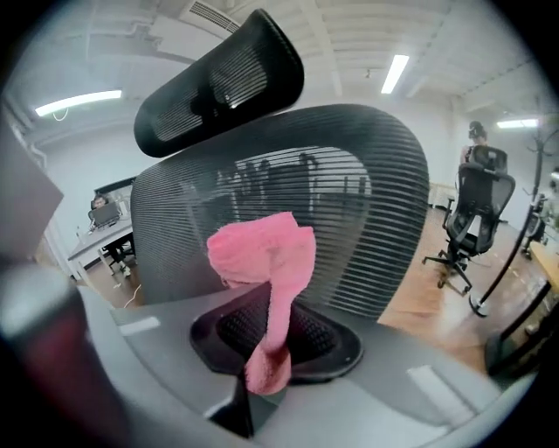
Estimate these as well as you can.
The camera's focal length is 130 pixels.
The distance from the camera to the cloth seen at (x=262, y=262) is 9.8 cm.
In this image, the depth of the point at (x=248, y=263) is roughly 9.8 cm.
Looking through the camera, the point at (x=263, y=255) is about 9.8 cm away.
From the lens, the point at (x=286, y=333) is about 9.2 cm away.
